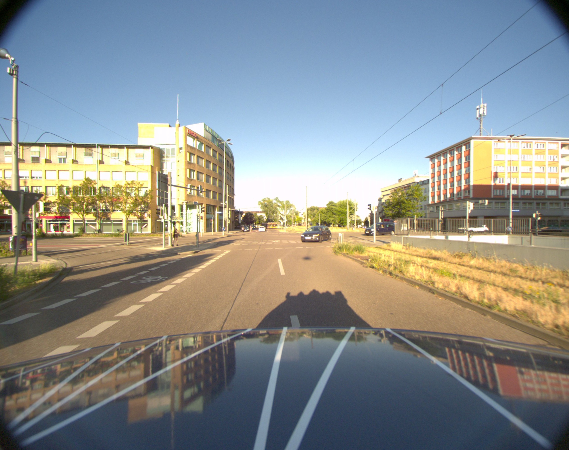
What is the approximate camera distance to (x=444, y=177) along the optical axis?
5572 centimetres

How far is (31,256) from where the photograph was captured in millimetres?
12837

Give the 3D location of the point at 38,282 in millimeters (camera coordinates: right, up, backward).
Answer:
(-7975, -1787, -6460)

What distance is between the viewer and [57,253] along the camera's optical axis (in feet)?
49.6

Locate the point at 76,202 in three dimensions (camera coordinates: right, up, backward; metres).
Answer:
(-41.06, 4.93, -39.13)

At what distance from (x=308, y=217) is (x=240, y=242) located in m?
35.0

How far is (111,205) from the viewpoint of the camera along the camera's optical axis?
44.5 metres

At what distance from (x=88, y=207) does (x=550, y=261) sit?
194ft

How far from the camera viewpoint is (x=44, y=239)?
85.8 ft

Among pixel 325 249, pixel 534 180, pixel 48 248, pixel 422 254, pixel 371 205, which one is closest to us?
pixel 422 254

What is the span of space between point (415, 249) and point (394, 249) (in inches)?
41.7

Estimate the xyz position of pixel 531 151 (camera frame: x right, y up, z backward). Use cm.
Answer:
(5954, 1821, -4844)

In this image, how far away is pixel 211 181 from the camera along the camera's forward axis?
162 ft

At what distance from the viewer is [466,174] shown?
49219mm

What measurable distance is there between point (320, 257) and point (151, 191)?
149 feet

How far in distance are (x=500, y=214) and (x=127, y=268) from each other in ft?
230

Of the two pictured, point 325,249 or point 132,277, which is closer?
point 132,277

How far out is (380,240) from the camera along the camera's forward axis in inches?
715

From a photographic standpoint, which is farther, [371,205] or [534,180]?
[534,180]

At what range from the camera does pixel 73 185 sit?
4405 cm

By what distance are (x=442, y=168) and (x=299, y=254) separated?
64.7m

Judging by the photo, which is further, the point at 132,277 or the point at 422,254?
the point at 422,254

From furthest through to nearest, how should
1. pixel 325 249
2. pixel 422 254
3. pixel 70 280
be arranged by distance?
pixel 325 249, pixel 422 254, pixel 70 280
